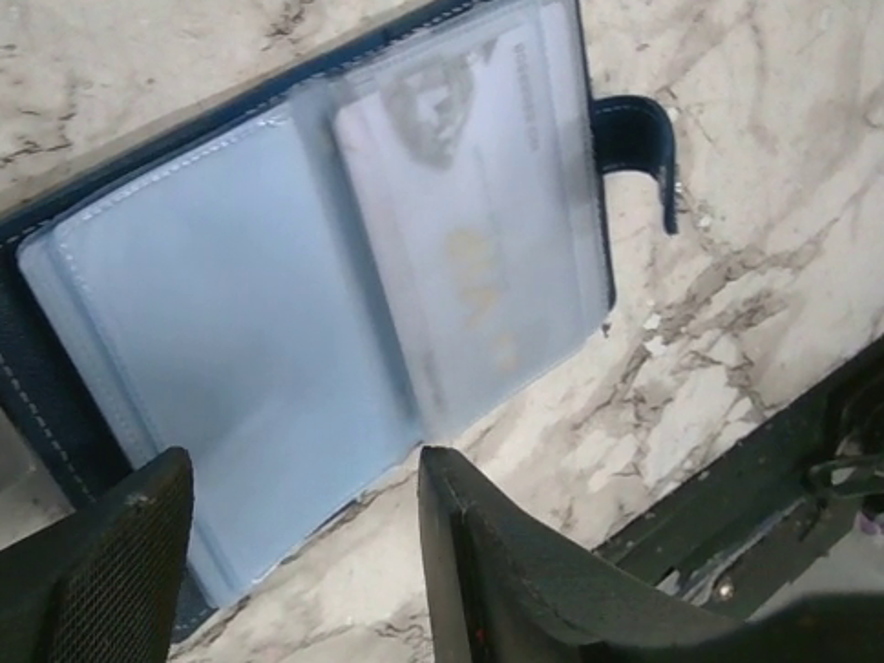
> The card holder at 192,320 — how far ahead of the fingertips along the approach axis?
roughly 0.9 inches
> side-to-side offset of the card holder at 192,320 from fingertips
0.8 inches to the left
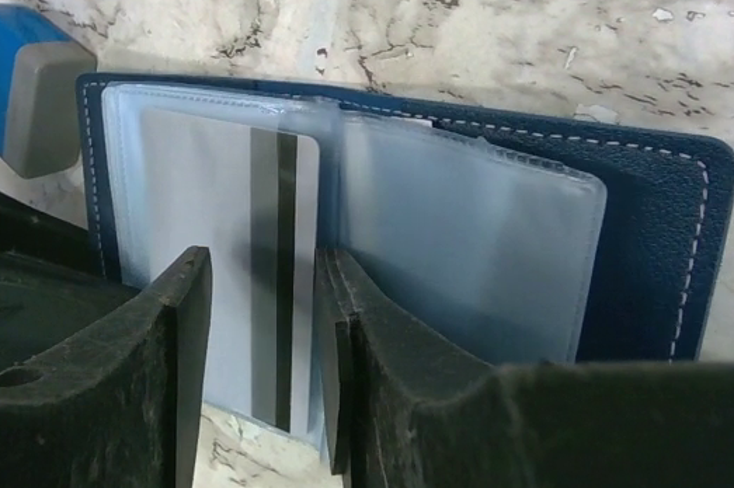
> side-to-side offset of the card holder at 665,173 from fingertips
2.8 inches to the right
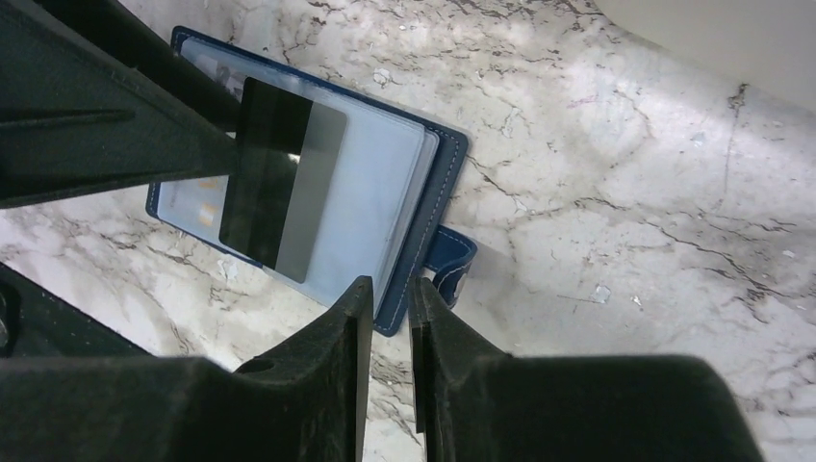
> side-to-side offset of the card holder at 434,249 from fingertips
0.7 inches to the right
